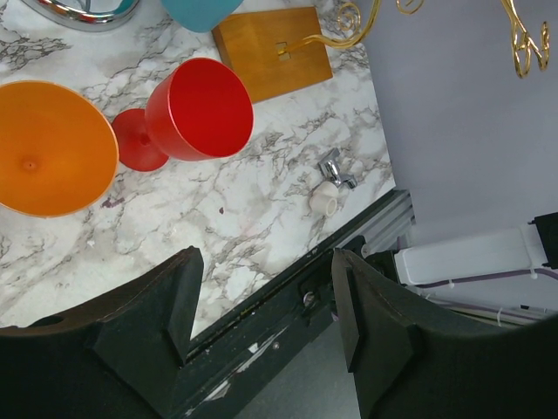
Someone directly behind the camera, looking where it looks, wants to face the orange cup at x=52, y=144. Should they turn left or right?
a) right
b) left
b)
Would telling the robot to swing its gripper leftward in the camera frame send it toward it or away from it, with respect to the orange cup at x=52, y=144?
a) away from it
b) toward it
b)
